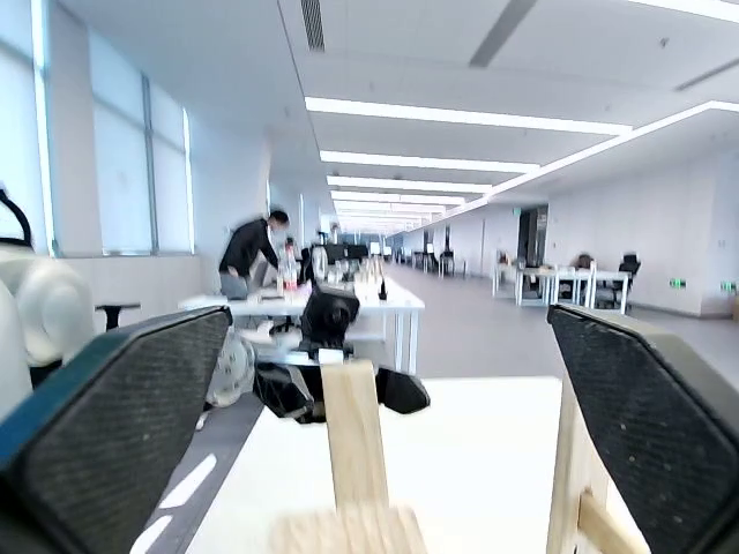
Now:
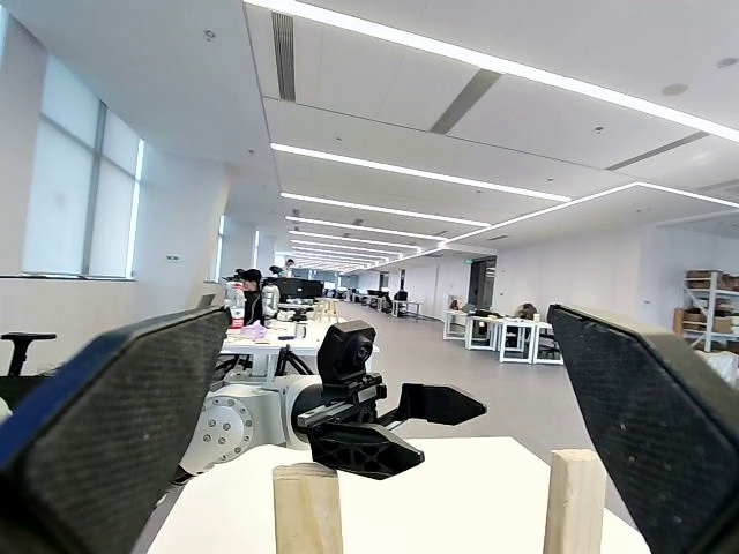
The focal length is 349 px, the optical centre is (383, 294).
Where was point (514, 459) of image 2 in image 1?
[556, 391]
